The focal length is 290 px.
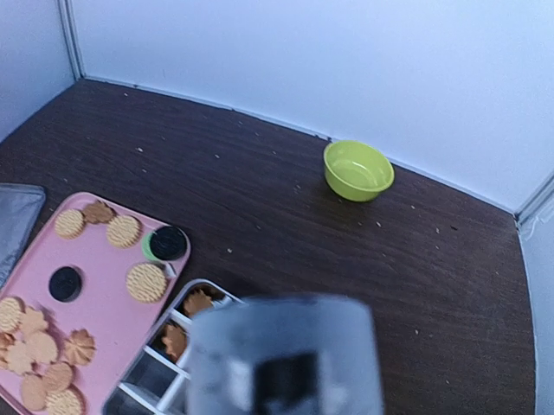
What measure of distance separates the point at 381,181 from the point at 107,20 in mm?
681

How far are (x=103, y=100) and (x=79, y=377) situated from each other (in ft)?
1.823

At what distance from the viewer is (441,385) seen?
0.281 meters

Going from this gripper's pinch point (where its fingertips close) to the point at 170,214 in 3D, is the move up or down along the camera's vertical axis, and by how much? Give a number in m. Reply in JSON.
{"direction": "up", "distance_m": 0.041}

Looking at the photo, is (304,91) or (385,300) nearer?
(385,300)

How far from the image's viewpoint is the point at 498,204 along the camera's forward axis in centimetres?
52.6

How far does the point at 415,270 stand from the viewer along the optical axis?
1.275ft

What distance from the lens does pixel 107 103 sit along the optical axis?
541 millimetres

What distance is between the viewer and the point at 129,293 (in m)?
0.305

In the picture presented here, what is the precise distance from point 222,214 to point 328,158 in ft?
0.603

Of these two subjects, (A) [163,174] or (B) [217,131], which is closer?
(A) [163,174]

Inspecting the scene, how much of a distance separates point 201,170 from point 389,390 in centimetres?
40.5

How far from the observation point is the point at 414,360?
0.302 m

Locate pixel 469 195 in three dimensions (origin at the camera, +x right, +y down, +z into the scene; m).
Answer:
(0.384, -0.019, 0.516)

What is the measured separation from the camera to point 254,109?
0.584m

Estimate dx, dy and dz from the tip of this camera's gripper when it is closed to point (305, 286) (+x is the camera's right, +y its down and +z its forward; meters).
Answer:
(0.029, 0.046, 0.260)

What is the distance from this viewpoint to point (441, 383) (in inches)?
11.13

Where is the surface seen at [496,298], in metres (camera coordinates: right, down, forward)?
(0.348, 0.151, 0.371)

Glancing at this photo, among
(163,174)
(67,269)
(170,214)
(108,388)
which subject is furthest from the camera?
(163,174)

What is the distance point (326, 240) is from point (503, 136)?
397 millimetres

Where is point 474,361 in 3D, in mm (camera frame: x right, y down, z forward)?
(265, 214, 302)

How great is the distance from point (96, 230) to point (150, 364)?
7.89 inches

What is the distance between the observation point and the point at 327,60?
0.461 m

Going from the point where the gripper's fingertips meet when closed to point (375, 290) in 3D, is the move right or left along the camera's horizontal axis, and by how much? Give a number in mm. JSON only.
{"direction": "right", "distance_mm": 121}

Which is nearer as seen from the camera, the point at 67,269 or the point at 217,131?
the point at 67,269

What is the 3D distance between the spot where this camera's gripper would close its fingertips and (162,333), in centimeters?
21.1

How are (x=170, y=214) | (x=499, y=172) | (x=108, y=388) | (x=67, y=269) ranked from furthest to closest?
(x=499, y=172), (x=170, y=214), (x=67, y=269), (x=108, y=388)
